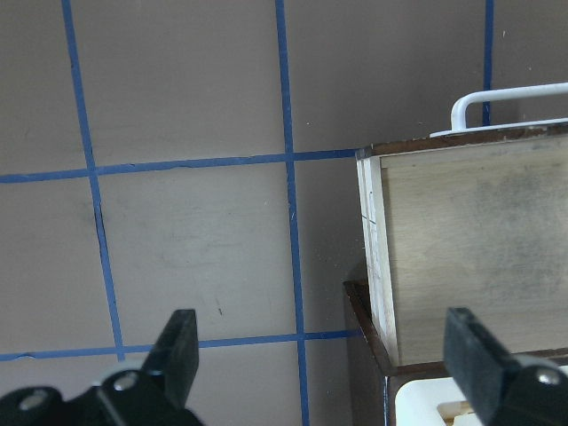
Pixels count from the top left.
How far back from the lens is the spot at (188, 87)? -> 48.5 centimeters
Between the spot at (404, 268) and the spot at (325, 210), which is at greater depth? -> the spot at (325, 210)
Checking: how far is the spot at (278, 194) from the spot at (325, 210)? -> 6.2 centimeters
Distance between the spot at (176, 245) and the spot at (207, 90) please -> 19.2 centimeters
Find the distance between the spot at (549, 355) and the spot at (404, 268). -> 13.7 centimeters
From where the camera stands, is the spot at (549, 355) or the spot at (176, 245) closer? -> the spot at (549, 355)
